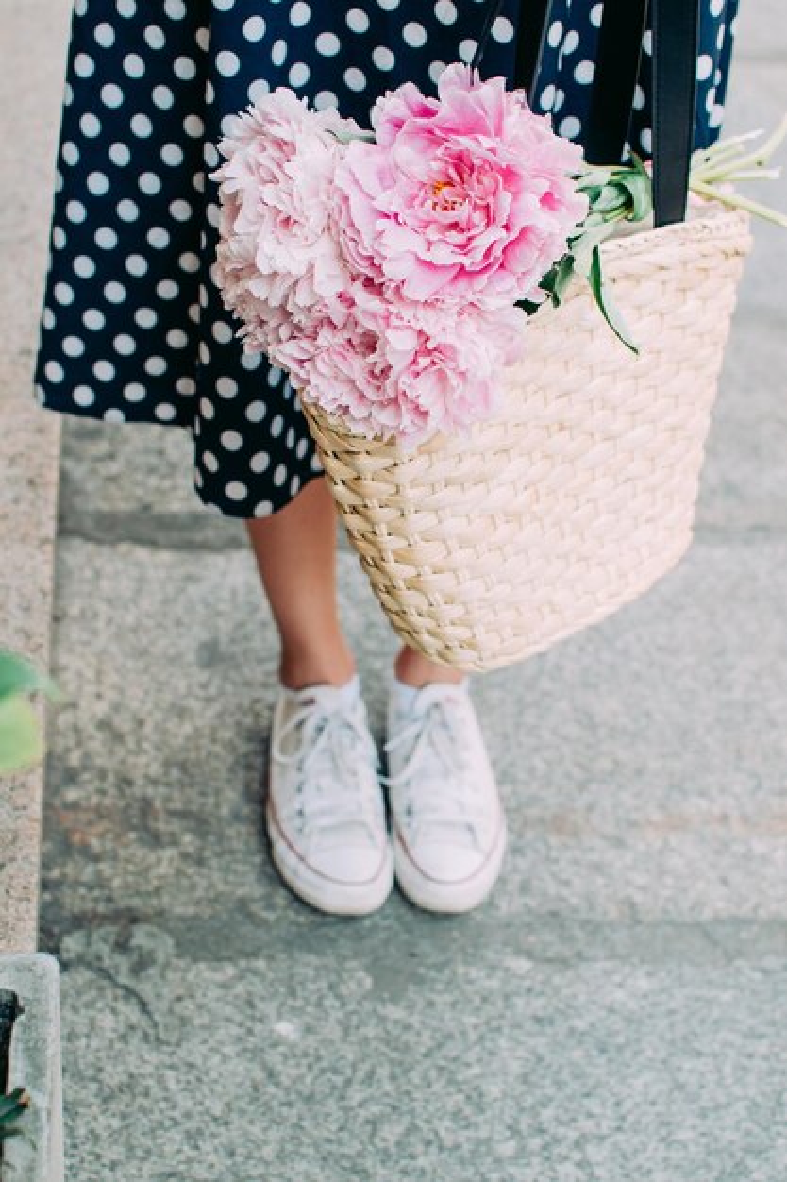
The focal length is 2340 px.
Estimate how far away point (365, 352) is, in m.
1.364
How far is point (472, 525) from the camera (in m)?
1.486
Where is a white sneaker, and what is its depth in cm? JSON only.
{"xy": [327, 801], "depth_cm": 183.4}
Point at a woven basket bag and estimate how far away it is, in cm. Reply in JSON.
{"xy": [553, 463], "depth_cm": 150.3}
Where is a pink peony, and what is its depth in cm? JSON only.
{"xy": [459, 193], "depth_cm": 134.1}
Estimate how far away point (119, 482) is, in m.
2.188
